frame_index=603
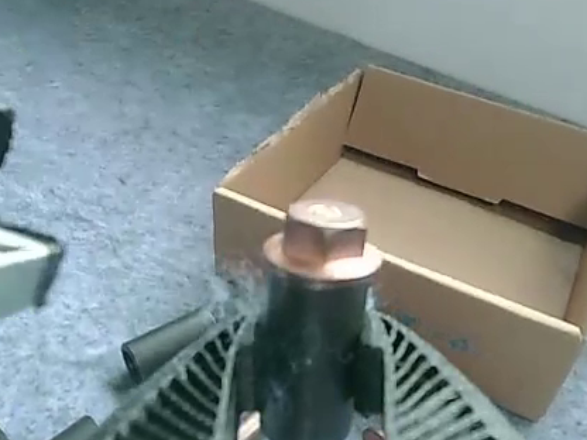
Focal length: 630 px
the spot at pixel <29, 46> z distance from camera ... 47.1 centimeters
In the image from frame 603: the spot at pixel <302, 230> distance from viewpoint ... 10.4 centimeters
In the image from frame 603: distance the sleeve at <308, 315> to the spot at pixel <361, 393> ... 1.9 centimeters
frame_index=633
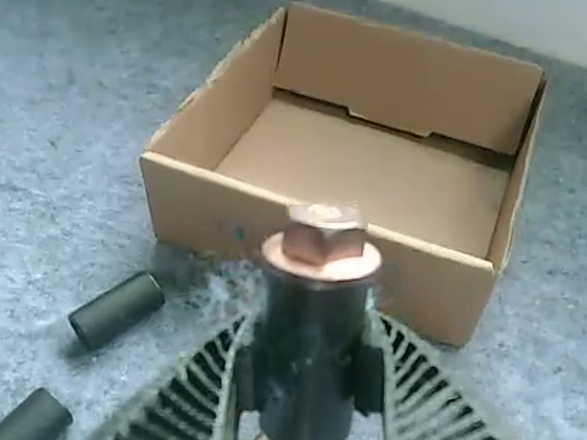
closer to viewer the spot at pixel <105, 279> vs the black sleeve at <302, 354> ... The black sleeve at <302, 354>
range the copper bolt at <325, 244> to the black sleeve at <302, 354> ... 2.0 centimeters
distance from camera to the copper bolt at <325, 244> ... 10.2 centimeters
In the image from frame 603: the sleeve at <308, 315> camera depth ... 10.5 centimeters
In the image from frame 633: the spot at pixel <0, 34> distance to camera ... 43.0 centimeters
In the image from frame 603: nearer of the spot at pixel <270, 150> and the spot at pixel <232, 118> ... The spot at pixel <270, 150>
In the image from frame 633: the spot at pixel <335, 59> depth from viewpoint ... 36.1 centimeters
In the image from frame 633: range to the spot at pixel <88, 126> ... 36.7 centimeters
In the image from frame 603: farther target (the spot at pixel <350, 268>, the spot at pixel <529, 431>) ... The spot at pixel <529, 431>
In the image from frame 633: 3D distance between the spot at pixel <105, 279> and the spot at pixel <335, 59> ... 17.4 centimeters
